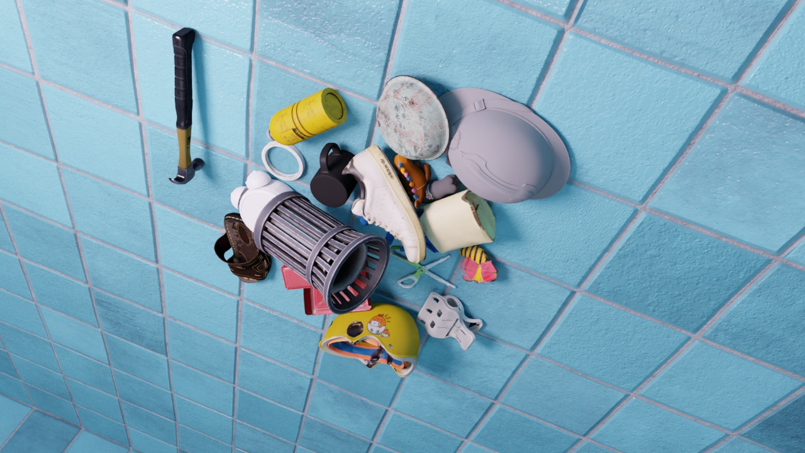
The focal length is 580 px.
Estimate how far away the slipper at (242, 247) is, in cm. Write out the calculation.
Opposite edges: (224, 216), (267, 275)
Actual size across the view ≈ 17.4 cm
Size in pixels = √((267 - 224)² + (275 - 216)²) = 73 px
Distance from the camera = focal length × actual size / size in pixels = 580 × 17.4 / 73 = 138.2 cm
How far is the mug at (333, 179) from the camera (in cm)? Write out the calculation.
Opposite edges: (344, 149), (325, 205)
Actual size across the view ≈ 11.5 cm
Size in pixels = √((344 - 325)² + (205 - 149)²) = 59 px
Distance from the camera = focal length × actual size / size in pixels = 580 × 11.5 / 59 = 113.1 cm
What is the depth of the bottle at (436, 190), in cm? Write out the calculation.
Opposite edges: (411, 198), (459, 181)
Actual size across the view ≈ 10.0 cm
Size in pixels = √((459 - 411)² + (198 - 181)²) = 51 px
Distance from the camera = focal length × actual size / size in pixels = 580 × 10.0 / 51 = 113.7 cm
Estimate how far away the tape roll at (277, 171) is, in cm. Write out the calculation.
Opposite edges: (262, 160), (304, 160)
Actual size across the view ≈ 8.7 cm
Size in pixels = 304 - 262 = 42 px
Distance from the camera = focal length × actual size / size in pixels = 580 × 8.7 / 42 = 120.1 cm
